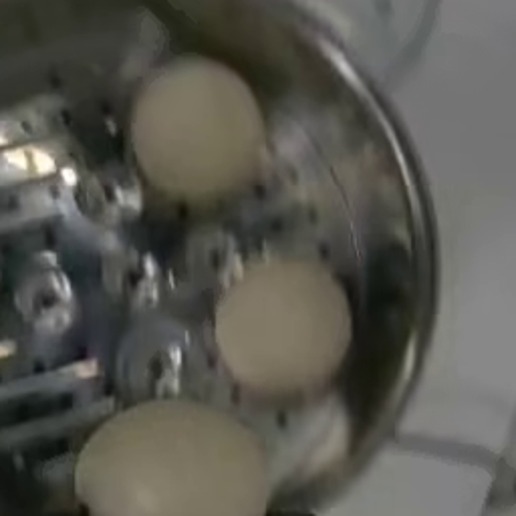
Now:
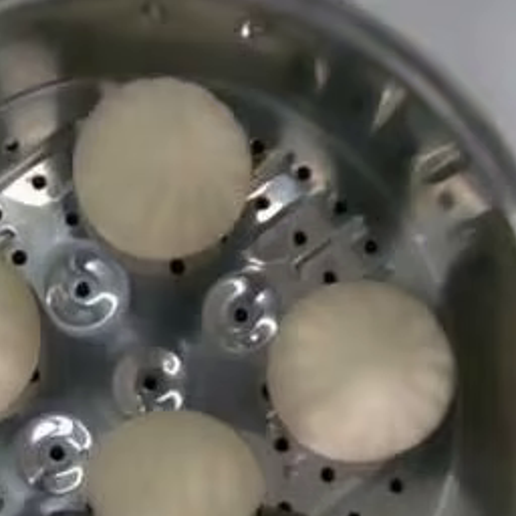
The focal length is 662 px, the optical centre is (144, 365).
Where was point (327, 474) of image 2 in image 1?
[235, 395]
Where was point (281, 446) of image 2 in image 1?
[211, 362]
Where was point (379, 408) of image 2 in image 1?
[287, 344]
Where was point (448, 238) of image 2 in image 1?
[378, 256]
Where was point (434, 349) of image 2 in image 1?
[338, 320]
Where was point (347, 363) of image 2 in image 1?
[277, 306]
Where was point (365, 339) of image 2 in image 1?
[295, 293]
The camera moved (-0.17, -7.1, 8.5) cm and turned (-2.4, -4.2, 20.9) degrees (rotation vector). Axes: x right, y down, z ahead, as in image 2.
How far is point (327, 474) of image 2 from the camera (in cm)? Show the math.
Match in image 1: (235, 395)
Lens distortion: small
Without the rotation = (235, 395) rotated by (2.4, 4.2, -20.9) degrees = (284, 324)
Parallax in y = 324 - 474 = -150 px
Pixels from centre = 324 - 365 = -41 px
Depth = (focal length * move down - pixels from centre * move ahead) / parallax = (662 * (-7.1) - (-41) * 8.5) / (-150) = (-4700.2 - (-348.5)) / (-150) = -4351.7 / (-150) = 29.0 cm
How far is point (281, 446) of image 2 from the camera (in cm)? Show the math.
Match in image 1: (211, 362)
Lens distortion: small
Without the rotation = (211, 362) rotated by (2.4, 4.2, -20.9) degrees = (249, 302)
Parallax in y = 302 - 446 = -144 px
Pixels from centre = 302 - 365 = -63 px
Depth = (focal length * move down - pixels from centre * move ahead) / parallax = (662 * (-7.1) - (-63) * 8.5) / (-144) = (-4700.2 - (-535.5)) / (-144) = -4164.7 / (-144) = 28.9 cm
